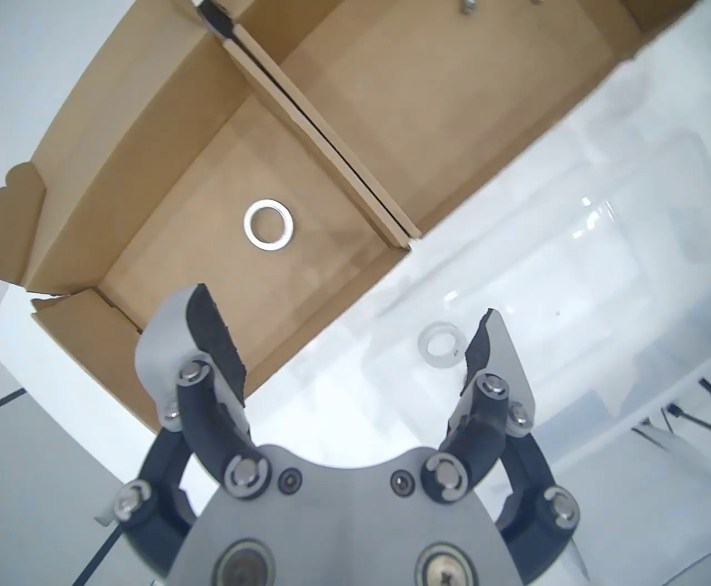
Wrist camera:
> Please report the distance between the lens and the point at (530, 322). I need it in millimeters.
~287 mm.
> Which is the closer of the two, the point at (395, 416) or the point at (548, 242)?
The point at (548, 242).
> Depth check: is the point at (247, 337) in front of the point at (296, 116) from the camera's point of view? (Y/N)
N.
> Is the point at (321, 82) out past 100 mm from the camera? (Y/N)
Y.
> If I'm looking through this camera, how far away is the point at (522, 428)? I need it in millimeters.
~77 mm.
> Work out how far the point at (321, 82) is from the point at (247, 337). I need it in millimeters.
~274 mm.
